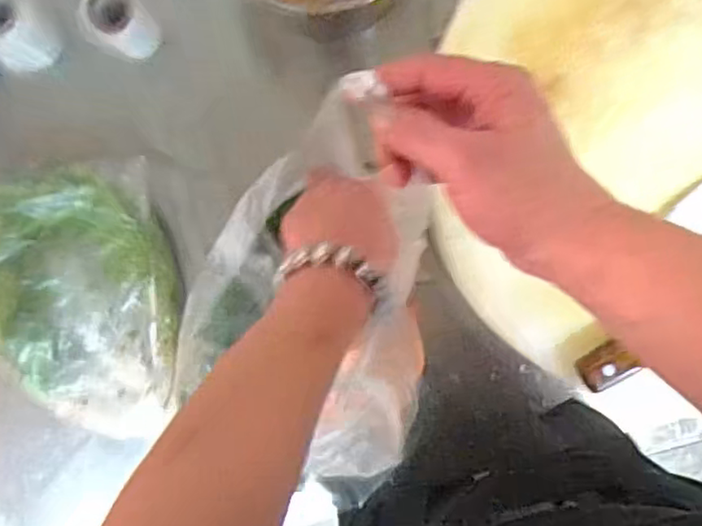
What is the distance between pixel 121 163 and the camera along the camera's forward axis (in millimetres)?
561

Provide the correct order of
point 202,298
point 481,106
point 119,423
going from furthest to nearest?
point 119,423 > point 202,298 > point 481,106

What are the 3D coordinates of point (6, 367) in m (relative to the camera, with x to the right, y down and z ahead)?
(-0.304, 0.093, 0.547)

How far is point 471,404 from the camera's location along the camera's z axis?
596 millimetres

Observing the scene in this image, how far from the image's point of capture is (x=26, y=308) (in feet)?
1.732

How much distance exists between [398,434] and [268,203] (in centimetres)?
20.0

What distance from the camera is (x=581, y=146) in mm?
549

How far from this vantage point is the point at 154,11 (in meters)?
0.560

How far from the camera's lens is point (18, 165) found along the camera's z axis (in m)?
0.523

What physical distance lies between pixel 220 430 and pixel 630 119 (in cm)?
44.0

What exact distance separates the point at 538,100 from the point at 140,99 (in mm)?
390

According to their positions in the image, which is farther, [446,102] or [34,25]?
[34,25]

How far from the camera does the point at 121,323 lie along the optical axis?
55.4 centimetres

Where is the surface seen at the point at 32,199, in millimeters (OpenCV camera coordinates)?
(-269, -53, 529)

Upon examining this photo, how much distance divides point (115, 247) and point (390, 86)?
1.037 ft

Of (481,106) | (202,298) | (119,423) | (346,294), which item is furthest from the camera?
(119,423)

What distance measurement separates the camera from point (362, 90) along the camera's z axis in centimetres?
34.1

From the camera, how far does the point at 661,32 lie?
20.88 inches

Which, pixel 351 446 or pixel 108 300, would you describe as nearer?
pixel 351 446

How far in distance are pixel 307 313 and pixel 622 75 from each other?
353mm

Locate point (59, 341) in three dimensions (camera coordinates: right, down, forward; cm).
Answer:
(-25.3, 6.8, 54.0)

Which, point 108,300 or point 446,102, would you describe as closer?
point 446,102

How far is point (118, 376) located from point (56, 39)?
30.7 cm
